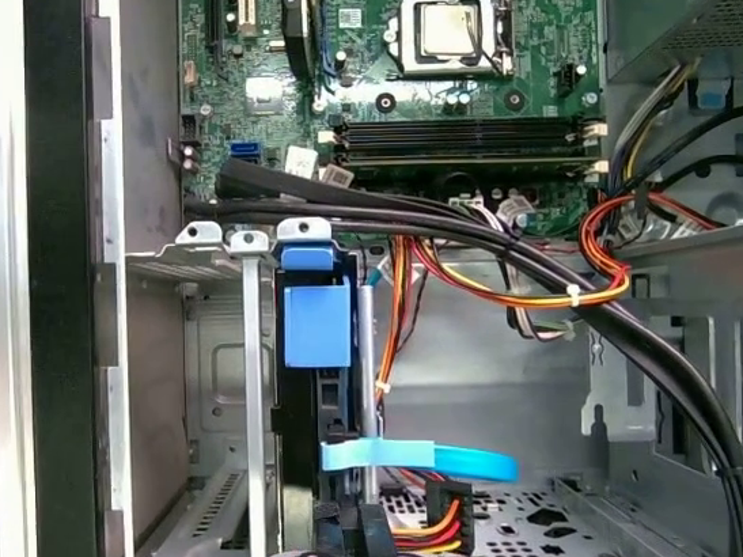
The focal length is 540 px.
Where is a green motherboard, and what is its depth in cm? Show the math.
Position in the image: (243, 95)
Edges: (182, 90), (600, 78)
Apparent size = sqrt((600 - 182)**2 + (90 - 78)**2) = 418 px
Real size ~ 24.4 cm
Depth = focal length * real size / apparent size = 540 * 24.4 / 418 = 31.5 cm
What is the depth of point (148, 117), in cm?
25.8
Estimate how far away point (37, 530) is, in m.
0.16
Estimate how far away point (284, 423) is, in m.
0.18
